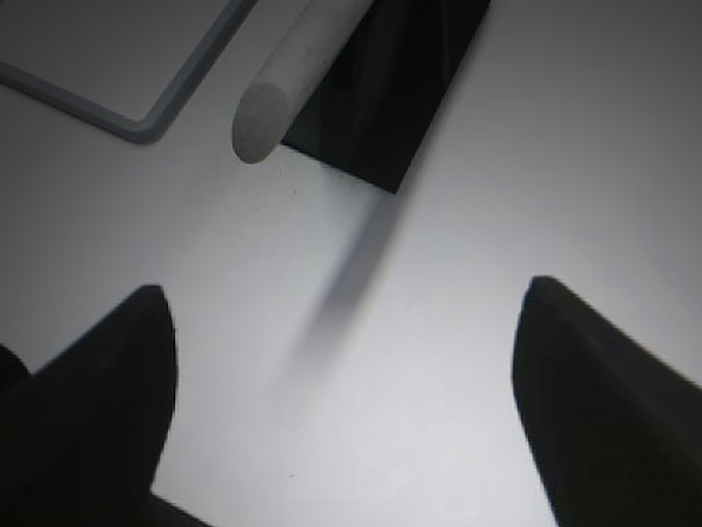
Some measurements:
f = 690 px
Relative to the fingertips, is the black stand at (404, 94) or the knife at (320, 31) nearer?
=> The knife.
